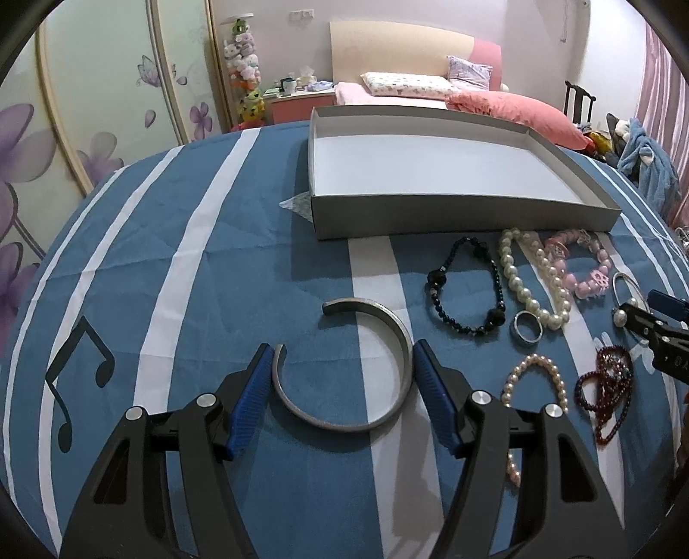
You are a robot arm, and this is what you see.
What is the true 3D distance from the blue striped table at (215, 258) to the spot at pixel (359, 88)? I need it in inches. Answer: Somewhere around 75.9 in.
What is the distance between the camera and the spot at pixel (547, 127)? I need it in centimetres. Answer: The spot at pixel (547, 127) sits about 84.4 cm away.
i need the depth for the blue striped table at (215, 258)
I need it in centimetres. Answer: Depth: 16.8 cm.
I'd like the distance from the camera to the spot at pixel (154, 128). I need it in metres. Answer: The camera is 0.875 m from the spot at pixel (154, 128).
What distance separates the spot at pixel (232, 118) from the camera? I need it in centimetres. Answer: Roughly 175.5 cm.
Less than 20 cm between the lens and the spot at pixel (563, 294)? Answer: yes
